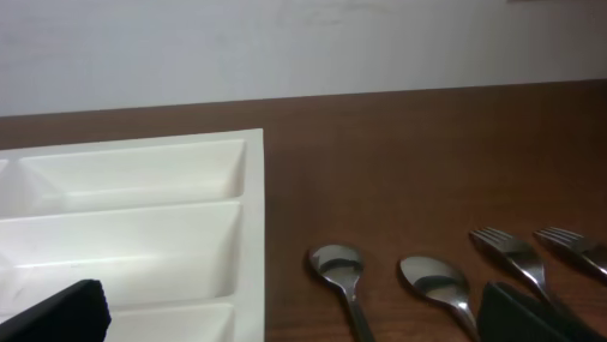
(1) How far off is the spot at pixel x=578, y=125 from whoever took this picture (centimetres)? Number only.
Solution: 50.8
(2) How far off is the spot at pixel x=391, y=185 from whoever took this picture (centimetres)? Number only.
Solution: 41.2
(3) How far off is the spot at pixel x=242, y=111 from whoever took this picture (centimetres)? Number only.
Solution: 57.9
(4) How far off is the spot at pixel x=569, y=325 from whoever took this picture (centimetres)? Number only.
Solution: 7.2
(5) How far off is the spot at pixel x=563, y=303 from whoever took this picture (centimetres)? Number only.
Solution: 28.7
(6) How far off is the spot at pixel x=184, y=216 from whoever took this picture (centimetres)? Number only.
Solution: 31.9
